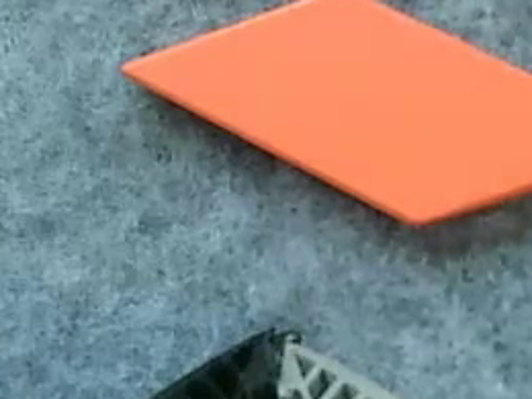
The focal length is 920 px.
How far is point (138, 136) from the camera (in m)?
0.139
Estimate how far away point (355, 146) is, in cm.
12.4
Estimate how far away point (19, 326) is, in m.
0.140
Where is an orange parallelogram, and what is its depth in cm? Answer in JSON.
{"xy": [367, 97], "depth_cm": 12.4}
